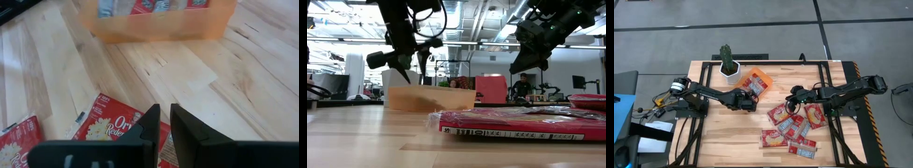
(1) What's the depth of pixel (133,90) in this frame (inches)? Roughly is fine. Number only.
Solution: 10
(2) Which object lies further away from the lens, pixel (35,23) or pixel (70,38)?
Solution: pixel (35,23)
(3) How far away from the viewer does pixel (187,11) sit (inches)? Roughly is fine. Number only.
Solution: 9
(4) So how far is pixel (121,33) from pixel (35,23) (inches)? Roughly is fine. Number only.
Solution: 14
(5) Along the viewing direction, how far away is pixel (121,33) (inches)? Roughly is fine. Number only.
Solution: 11
